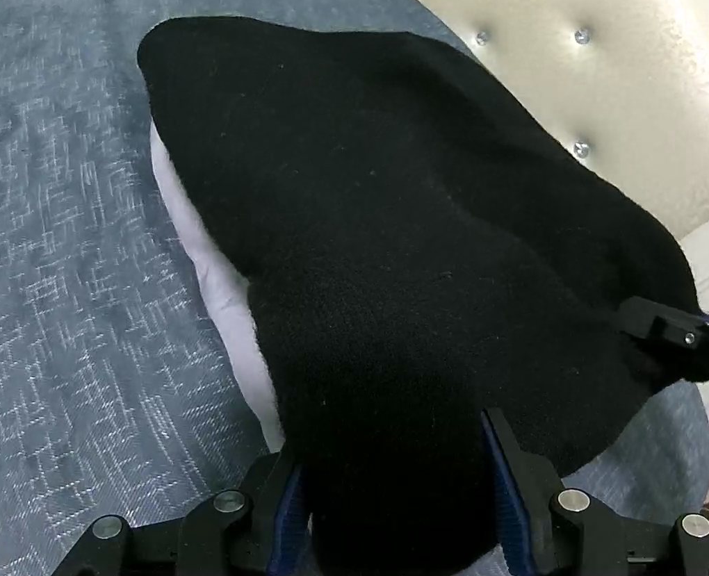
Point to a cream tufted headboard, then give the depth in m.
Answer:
(571, 4), 0.365 m

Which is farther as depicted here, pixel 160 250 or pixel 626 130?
pixel 626 130

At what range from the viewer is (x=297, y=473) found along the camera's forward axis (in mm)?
88

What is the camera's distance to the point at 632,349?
0.17 meters

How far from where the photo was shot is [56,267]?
0.597 ft

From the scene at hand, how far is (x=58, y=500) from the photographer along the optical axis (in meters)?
0.13

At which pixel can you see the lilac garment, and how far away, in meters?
(203, 247), 0.180 meters

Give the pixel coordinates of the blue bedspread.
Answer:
[14, 247]

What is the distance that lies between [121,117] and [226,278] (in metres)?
0.17

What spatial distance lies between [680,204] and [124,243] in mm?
493

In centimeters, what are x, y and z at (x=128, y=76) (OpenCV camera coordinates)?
(-17.3, -15.9, 26.3)

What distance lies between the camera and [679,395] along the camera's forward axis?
32.3 centimetres

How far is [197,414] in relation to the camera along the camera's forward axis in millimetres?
176

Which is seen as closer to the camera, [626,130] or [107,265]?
[107,265]

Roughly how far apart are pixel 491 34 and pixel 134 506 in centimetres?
57.5

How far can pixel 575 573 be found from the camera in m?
0.05

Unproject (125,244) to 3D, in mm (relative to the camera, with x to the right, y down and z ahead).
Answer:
(-121, -24, 204)

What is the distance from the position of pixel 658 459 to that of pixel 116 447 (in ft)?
1.24

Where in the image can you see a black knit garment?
(384, 219)

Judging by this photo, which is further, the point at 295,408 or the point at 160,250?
the point at 160,250

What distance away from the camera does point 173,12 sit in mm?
325
